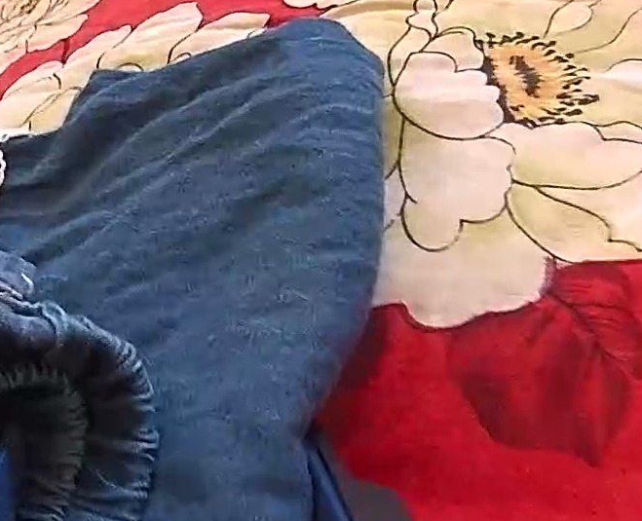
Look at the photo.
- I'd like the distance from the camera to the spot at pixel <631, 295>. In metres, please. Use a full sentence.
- The distance from the camera to the spot at pixel <631, 295> is 0.114 m.
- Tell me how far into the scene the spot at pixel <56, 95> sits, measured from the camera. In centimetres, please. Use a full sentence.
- Along the camera's viewing axis, the spot at pixel <56, 95> is 22.0 cm out.
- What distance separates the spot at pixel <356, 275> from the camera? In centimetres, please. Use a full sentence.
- In this image, the depth of the spot at pixel <356, 275> is roughly 11.6 cm.
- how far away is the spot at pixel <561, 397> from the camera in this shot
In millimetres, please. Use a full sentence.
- The spot at pixel <561, 397> has a depth from the camera of 105 mm.
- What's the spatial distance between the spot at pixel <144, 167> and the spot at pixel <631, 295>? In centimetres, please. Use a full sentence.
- Measured in 3D, the distance from the spot at pixel <144, 167> to the spot at pixel <631, 295> is 12.0 cm.
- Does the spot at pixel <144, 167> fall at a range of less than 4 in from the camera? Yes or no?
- no
